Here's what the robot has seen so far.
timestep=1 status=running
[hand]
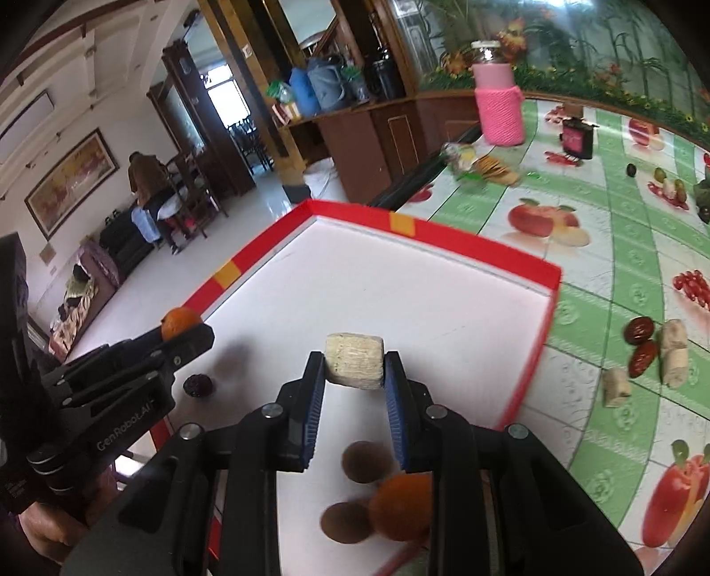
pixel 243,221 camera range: 2.528 metres
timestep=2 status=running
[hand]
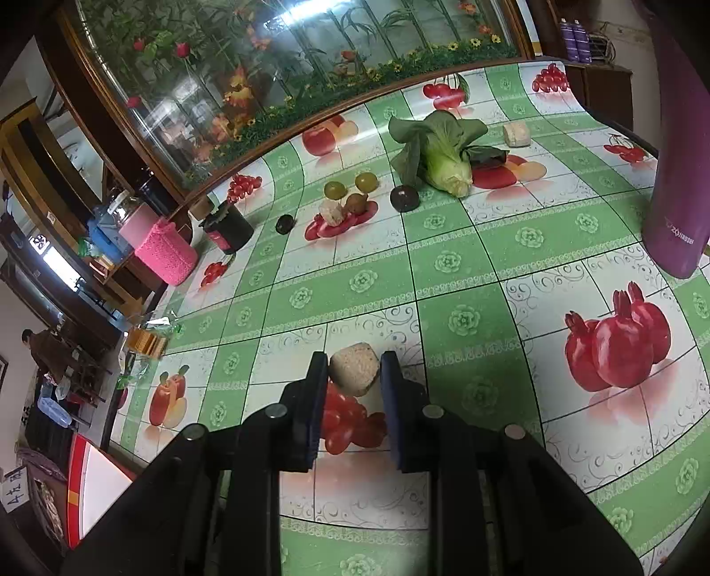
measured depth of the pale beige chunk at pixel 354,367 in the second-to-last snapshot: 0.115 metres
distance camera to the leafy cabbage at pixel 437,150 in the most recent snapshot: 0.222 metres
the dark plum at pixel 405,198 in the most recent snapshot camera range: 0.239 metres
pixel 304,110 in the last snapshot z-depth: 0.964 metres
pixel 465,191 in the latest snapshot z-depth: 0.216 metres
